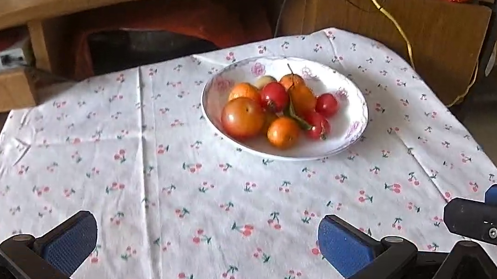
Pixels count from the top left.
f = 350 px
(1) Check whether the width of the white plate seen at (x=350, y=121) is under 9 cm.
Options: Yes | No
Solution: No
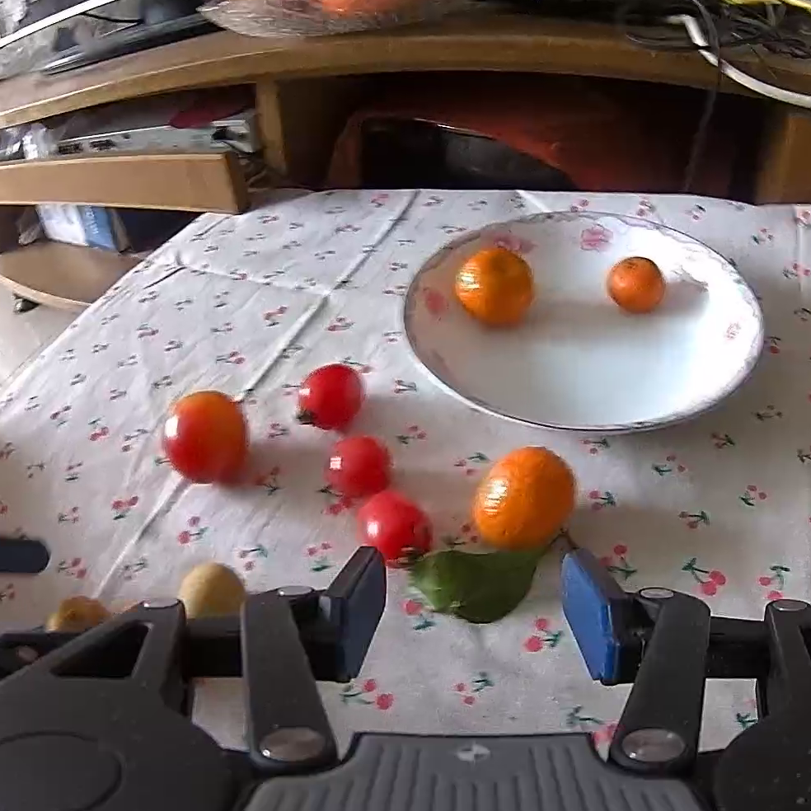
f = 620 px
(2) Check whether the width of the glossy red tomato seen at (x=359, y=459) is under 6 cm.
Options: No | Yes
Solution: Yes
